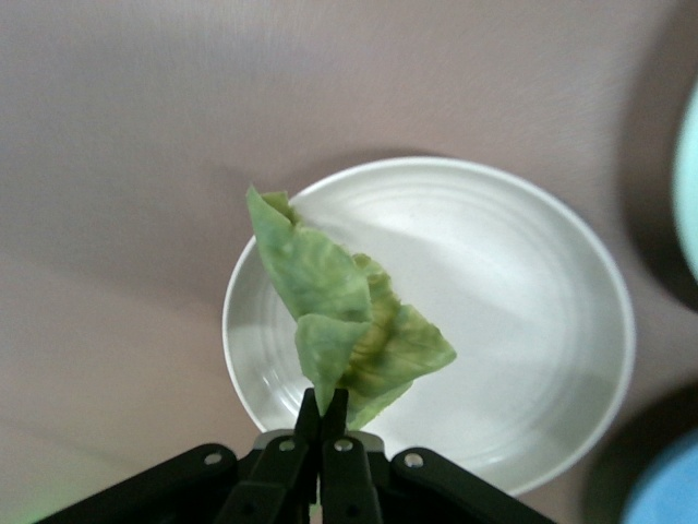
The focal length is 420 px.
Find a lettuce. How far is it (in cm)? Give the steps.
Pixel: (364, 343)
Edges: (249, 191), (399, 397)
Span in the image = √((399 − 249)² + (397 − 191)²) = 255 px
True span ≈ 10.0 cm
Depth = focal length × true span ÷ span in the image = 420 × 10.0 ÷ 255 = 16.5 cm
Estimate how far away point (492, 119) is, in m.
0.184
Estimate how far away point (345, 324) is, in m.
0.148
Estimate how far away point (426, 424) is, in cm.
23.8
